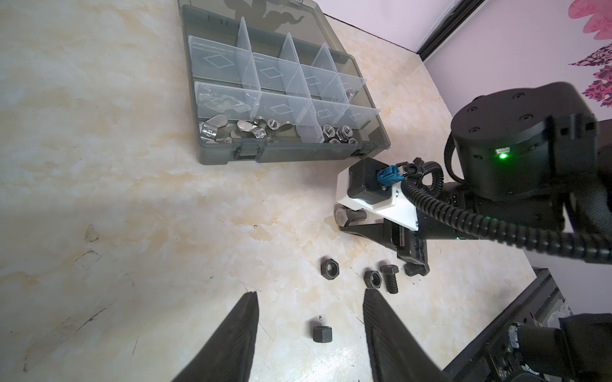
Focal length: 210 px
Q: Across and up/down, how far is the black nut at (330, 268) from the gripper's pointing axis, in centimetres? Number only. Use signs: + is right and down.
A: 3.1, 12.9
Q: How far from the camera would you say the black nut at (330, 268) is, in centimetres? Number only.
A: 27.6
